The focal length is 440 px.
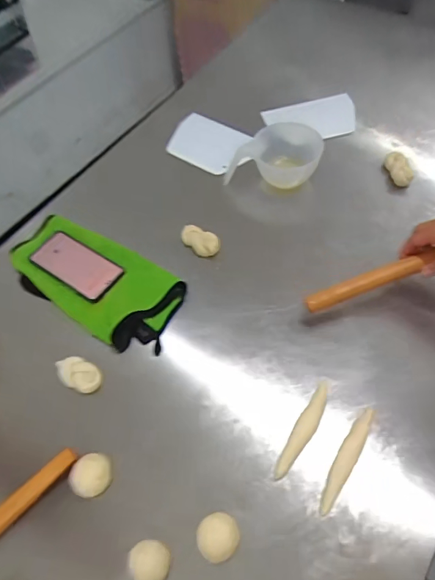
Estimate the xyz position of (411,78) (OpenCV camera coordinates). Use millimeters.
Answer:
(380, -415, 863)

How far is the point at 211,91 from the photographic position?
2.908ft

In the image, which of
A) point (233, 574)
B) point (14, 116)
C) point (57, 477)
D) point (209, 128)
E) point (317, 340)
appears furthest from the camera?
point (14, 116)

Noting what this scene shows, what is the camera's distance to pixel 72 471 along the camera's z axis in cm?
54.8

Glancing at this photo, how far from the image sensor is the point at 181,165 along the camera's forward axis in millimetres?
827

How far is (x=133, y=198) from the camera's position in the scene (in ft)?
2.642

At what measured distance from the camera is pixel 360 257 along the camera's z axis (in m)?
0.714

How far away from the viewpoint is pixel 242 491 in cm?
54.3

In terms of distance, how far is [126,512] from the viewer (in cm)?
54.4

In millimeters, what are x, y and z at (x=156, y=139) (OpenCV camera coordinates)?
(-114, -279, 816)

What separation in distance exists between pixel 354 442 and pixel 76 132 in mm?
1242

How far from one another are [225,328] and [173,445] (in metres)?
0.179

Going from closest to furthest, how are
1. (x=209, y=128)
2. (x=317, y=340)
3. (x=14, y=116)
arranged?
(x=317, y=340)
(x=209, y=128)
(x=14, y=116)

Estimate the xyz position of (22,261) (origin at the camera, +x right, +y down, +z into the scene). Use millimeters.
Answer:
(-317, -47, 718)

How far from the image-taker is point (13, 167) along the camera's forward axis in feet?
4.746

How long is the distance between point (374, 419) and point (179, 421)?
10.24 inches

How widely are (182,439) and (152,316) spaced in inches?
7.26

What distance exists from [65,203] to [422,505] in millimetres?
705

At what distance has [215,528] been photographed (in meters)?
0.502

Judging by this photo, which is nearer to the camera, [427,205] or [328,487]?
[328,487]

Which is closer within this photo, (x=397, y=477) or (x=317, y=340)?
(x=397, y=477)

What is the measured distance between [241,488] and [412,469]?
210 millimetres

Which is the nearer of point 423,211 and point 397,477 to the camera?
point 397,477
